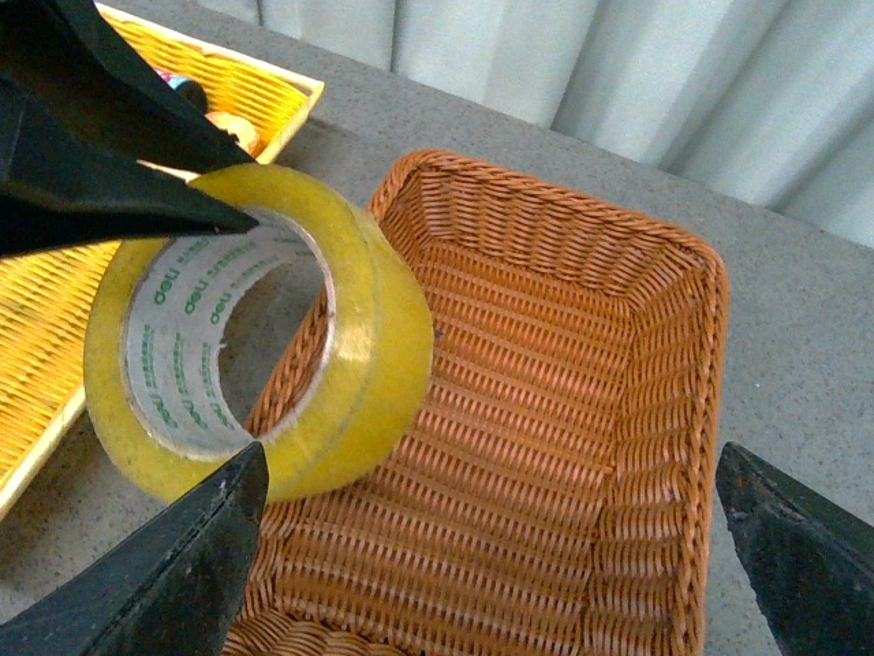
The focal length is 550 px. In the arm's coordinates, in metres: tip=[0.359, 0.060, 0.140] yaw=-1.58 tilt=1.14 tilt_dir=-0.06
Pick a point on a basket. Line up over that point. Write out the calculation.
Basket: pixel (533, 520)
Spot straight below the gripper: (400, 622)
Error right in the picture ≈ 0.075 m
Error up in the picture ≈ 0.055 m
Picture right, in the arm's axes = (cos(yaw), sin(yaw)) = (cos(-1.58), sin(-1.58)) = (-0.009, -1.000)
Picture up, in the arm's axes = (-sin(yaw), cos(yaw)) = (1.000, -0.009)
Move = error right · picture right + error up · picture up = 0.075 · (-0.009, -1.000) + 0.055 · (1.000, -0.009) = (0.054, -0.075) m
Goal = tip + move = (0.359, 0.060) + (0.054, -0.075) = (0.413, -0.015) m
Length of the move = √(0.054² + (-0.075)²) = 0.092 m
Lined up to begin with (within 0.02 m)? 0.092 ≥ 0.02, so no
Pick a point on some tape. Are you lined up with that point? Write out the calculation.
Tape: pixel (168, 294)
Spot straight below the gripper: (400, 622)
Error right in the picture ≈ -0.097 m
Error up in the picture ≈ 0.081 m
Picture right, in the arm's axes = (cos(yaw), sin(yaw)) = (cos(-1.58), sin(-1.58)) = (-0.009, -1.000)
Picture up, in the arm's axes = (-sin(yaw), cos(yaw)) = (1.000, -0.009)
Move = error right · picture right + error up · picture up = -0.097 · (-0.009, -1.000) + 0.081 · (1.000, -0.009) = (0.082, 0.096) m
Goal = tip + move = (0.359, 0.060) + (0.082, 0.096) = (0.441, 0.156) m
Length of the move = √(0.082² + 0.096²) = 0.126 m
Lined up (within 0.02 m)? 0.126 ≥ 0.02, so no
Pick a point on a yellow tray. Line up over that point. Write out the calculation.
Yellow tray: pixel (47, 290)
Spot straight below the gripper: (400, 622)
Error right in the picture ≈ -0.245 m
Error up in the picture ≈ 0.188 m
Picture right, in the arm's axes = (cos(yaw), sin(yaw)) = (cos(-1.58), sin(-1.58)) = (-0.009, -1.000)
Picture up, in the arm's axes = (-sin(yaw), cos(yaw)) = (1.000, -0.009)
Move = error right · picture right + error up · picture up = -0.245 · (-0.009, -1.000) + 0.188 · (1.000, -0.009) = (0.190, 0.243) m
Goal = tip + move = (0.359, 0.060) + (0.190, 0.243) = (0.549, 0.303) m
Length of the move = √(0.190² + 0.243²) = 0.308 m
Lined up to begin with (within 0.02 m)? 0.308 ≥ 0.02, so no
